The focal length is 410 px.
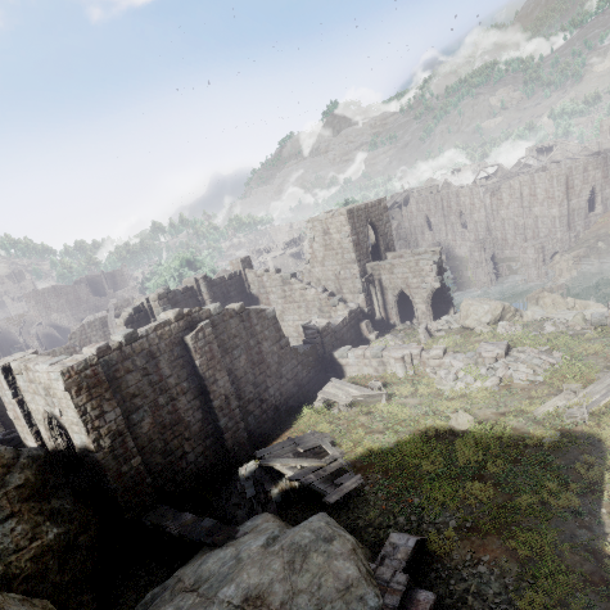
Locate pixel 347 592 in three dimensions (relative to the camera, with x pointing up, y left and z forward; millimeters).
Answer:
(-6564, -961, 8754)

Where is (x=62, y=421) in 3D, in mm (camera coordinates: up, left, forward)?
(-4289, 8817, 14512)

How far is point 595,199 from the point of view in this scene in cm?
4872

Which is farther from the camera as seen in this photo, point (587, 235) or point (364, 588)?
point (587, 235)

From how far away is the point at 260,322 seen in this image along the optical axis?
2090 cm

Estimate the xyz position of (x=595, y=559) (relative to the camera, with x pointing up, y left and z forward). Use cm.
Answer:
(-597, -679, 910)

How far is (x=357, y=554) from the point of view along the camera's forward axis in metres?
9.80

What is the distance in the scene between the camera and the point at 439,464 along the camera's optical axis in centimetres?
1418

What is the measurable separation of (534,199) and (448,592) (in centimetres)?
4963

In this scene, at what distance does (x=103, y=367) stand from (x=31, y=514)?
4.87m

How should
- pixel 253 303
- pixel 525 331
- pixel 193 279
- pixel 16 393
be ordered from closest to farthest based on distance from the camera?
pixel 16 393, pixel 525 331, pixel 193 279, pixel 253 303

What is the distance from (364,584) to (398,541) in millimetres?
1782

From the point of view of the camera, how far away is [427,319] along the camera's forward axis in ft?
104

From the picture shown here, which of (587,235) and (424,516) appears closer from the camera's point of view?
(424,516)

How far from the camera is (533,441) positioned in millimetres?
13597

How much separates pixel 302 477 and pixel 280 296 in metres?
19.4

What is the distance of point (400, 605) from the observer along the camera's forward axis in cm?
853

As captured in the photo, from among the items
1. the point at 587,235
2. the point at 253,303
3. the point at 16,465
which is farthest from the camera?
the point at 587,235

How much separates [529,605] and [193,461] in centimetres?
1270

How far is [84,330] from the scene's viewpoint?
133ft

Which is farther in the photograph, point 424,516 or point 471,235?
point 471,235

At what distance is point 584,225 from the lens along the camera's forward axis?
4807 cm

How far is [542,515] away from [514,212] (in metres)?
48.5
